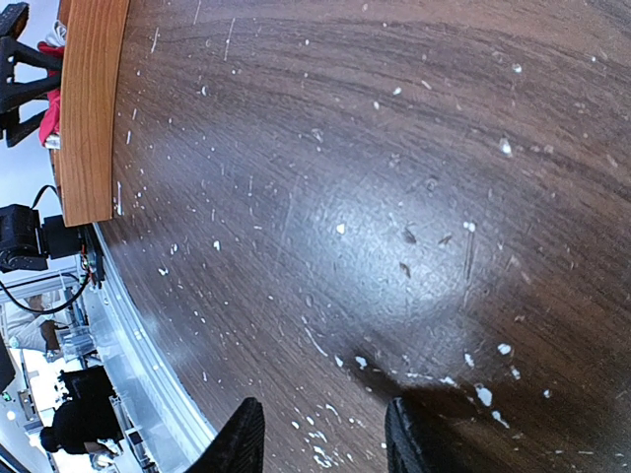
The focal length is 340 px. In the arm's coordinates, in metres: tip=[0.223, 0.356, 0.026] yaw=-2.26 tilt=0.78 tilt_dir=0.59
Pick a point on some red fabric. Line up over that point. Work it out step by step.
Red fabric: at (49, 127)
Going straight down, the gripper lands at: (357, 390)
Offset right in the picture ≈ -0.297 m
Offset up in the picture ≈ 0.130 m
Picture right, in the arm's axes = (cos(yaw), sin(yaw)) = (cos(-2.26), sin(-2.26)) = (-0.636, -0.772)
Picture up, in the arm's axes = (-sin(yaw), cos(yaw)) = (0.772, -0.636)
Move = offset right * picture right + offset up * picture up = -0.297 * (-0.636, -0.772) + 0.130 * (0.772, -0.636) = (0.289, 0.147) m
Target = tip + move = (0.223, 0.356) + (0.289, 0.147) = (0.512, 0.503) m
Length of the move = sqrt(0.289^2 + 0.147^2) = 0.324 m
Already lined up (within 0.02 m)? 0.324 >= 0.02, so no
